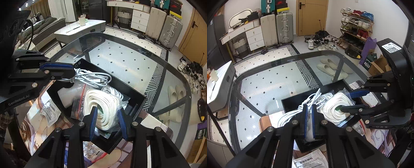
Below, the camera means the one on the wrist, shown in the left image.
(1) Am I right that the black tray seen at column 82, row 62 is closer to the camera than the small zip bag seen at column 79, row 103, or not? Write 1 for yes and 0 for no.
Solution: 0
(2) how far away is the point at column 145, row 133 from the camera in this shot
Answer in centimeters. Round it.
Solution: Maybe 6 cm.
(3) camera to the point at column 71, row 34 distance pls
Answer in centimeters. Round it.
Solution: Close to 61 cm.
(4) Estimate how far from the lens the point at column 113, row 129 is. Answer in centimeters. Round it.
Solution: That's 12 cm.
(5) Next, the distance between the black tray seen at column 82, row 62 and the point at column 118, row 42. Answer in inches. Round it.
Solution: 12 in or so.
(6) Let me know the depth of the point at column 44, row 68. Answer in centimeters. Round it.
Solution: Its depth is about 8 cm.
